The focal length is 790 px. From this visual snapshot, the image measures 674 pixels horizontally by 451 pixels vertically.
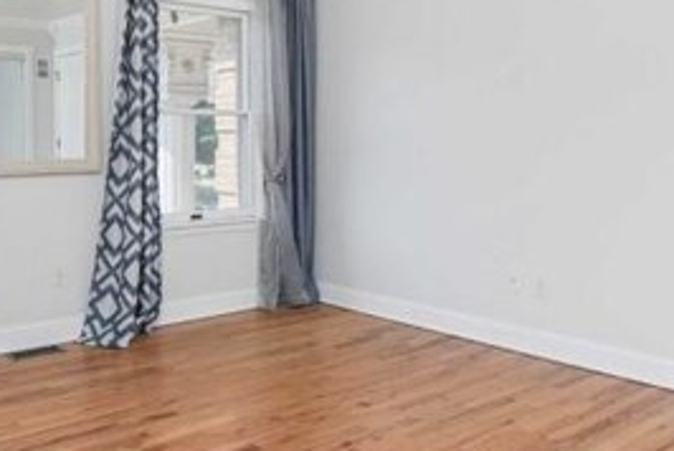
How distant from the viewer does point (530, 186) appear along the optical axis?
4564mm

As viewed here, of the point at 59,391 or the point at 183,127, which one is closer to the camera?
the point at 59,391

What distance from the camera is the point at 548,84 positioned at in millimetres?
4419

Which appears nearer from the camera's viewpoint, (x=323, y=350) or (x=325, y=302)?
(x=323, y=350)

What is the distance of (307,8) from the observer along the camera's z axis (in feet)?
18.1

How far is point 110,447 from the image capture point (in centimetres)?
313

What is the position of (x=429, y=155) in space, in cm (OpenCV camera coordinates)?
(57, -46, 505)

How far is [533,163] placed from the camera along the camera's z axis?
4.54 meters

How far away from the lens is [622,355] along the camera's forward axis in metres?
4.26

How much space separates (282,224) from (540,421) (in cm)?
239

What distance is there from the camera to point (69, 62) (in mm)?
4401

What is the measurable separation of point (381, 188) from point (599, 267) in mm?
1559

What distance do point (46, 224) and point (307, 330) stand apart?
67.8 inches

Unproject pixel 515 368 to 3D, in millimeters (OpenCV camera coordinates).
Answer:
(912, 728, 4356)

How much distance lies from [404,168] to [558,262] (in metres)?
1.19

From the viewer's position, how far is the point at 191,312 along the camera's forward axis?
518 cm

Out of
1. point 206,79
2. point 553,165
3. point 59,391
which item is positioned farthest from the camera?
point 206,79

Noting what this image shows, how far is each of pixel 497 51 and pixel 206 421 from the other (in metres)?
2.66

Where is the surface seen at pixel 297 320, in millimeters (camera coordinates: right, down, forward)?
(-277, 605, 5248)

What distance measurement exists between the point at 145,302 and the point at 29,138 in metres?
1.21

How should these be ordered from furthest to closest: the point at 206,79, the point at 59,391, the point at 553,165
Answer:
the point at 206,79, the point at 553,165, the point at 59,391

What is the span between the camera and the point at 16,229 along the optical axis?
427 centimetres
